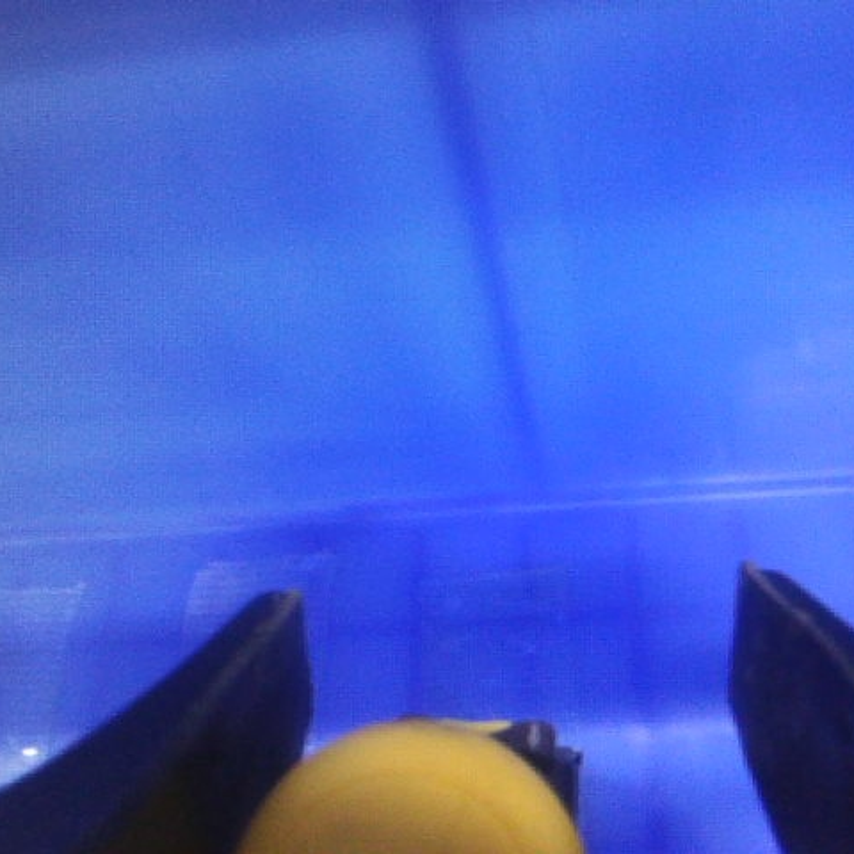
Measured at the fingertips, my distance to the yellow button is 2.9 centimetres.
